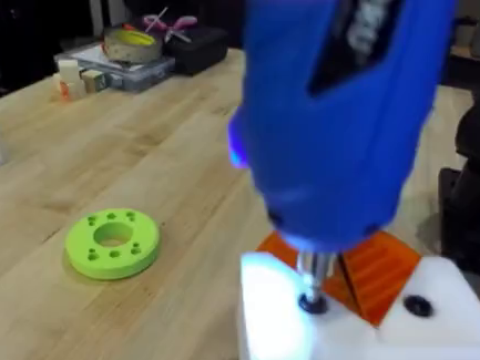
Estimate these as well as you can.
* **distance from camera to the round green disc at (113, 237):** 410 mm.
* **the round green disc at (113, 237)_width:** 86 mm.
